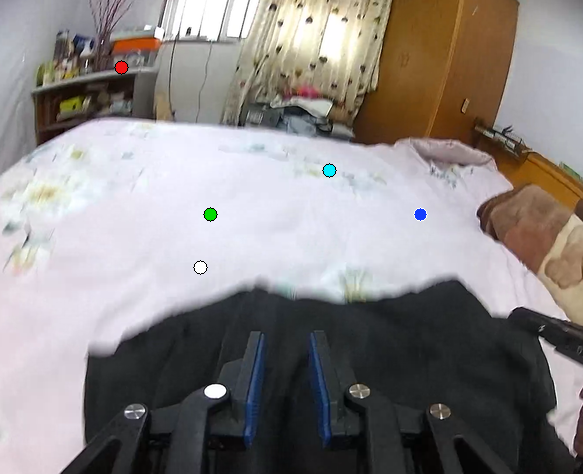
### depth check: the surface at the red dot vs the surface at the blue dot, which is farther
surface at the red dot

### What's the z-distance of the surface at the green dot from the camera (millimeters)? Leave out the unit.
394

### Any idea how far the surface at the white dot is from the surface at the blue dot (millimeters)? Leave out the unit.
537

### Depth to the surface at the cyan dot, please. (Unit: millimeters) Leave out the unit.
714

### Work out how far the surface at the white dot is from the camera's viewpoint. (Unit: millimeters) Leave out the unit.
296

